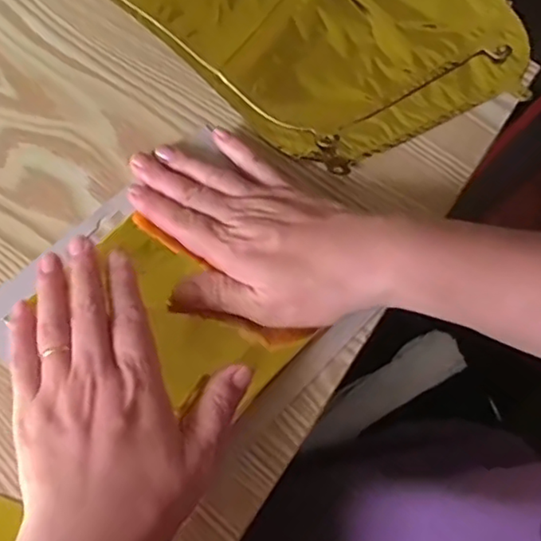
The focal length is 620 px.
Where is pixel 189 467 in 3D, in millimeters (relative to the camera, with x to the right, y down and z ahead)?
(-39, 90, 296)

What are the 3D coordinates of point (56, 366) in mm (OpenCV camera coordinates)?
(-108, 47, 305)

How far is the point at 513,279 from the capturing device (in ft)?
1.116

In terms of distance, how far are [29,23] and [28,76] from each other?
4.7 centimetres

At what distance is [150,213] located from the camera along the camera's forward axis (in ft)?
1.217

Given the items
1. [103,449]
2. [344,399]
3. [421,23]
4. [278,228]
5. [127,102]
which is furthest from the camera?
[344,399]

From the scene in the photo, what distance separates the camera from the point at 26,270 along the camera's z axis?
14.28 inches

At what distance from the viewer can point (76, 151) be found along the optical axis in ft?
1.284

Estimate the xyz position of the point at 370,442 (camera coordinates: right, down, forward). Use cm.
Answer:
(7.5, 13.2, 51.2)

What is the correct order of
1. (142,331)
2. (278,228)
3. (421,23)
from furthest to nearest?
(421,23)
(278,228)
(142,331)

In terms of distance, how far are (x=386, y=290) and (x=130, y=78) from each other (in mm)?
227

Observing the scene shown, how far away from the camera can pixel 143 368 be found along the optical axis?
0.999 feet

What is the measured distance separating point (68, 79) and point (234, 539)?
304 millimetres

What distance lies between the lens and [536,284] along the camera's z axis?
34.1 cm

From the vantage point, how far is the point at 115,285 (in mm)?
328

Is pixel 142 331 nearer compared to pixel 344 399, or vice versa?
pixel 142 331

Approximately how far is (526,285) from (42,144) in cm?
29.9

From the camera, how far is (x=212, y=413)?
12.28 inches

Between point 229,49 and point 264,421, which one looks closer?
point 264,421

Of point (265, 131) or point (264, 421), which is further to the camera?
point (265, 131)

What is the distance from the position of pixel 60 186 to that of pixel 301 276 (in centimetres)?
16.7

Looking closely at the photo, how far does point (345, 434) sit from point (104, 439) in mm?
306

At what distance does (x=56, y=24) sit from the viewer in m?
0.418
